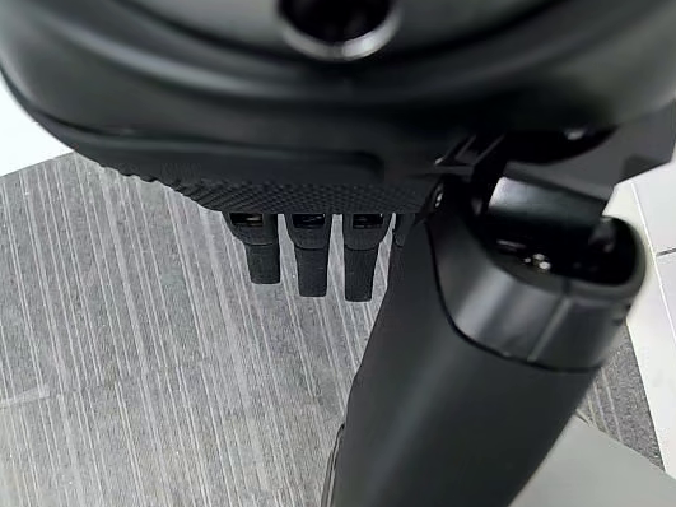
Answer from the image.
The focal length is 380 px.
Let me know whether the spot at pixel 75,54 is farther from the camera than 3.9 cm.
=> Yes.
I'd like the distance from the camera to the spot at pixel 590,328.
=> Looks like 5 cm.
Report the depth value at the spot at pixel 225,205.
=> I'd say 9 cm.
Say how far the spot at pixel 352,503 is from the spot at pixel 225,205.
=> Close to 8 cm.
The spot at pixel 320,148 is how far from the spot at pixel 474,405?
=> My estimate is 5 cm.
